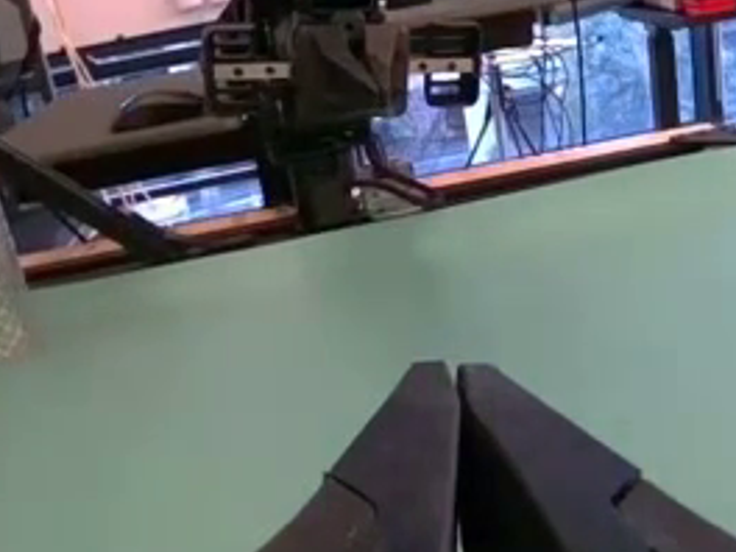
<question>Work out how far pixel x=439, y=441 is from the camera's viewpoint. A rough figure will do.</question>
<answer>8 cm or so.</answer>
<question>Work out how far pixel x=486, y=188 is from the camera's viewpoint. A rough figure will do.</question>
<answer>85 cm or so.</answer>
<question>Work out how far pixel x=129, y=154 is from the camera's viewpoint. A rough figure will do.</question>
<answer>113 cm or so.</answer>
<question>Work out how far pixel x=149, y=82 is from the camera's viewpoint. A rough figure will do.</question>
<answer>146 cm or so.</answer>
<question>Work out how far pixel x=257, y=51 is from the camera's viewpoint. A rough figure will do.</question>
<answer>59 cm or so.</answer>
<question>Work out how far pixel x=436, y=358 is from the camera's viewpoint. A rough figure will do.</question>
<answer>55 cm or so.</answer>
